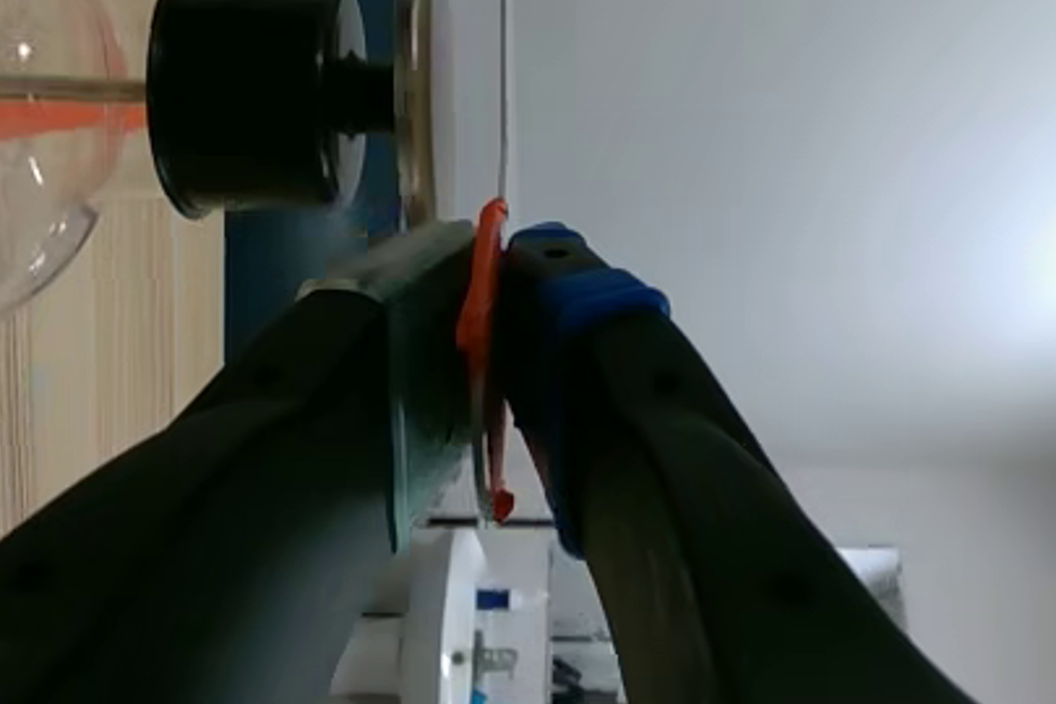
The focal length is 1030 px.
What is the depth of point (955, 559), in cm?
240.9
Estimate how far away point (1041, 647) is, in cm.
231.6
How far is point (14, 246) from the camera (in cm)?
16.0
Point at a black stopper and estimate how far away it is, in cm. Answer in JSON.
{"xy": [267, 95], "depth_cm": 14.5}
